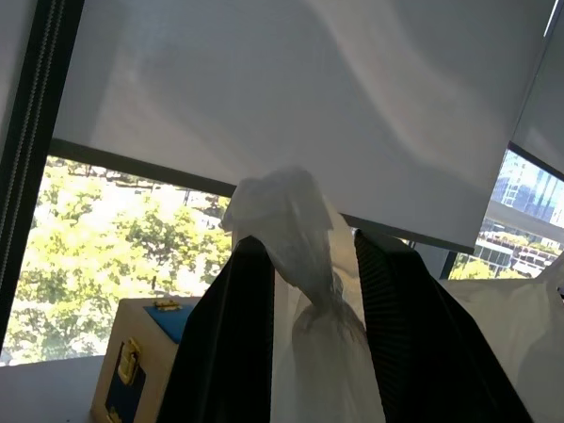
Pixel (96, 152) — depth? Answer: It's about 56.9 cm away.
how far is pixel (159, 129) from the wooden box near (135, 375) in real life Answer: About 39.2 cm apart.
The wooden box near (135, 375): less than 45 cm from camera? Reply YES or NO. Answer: YES
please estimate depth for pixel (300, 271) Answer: Maybe 9.5 cm.
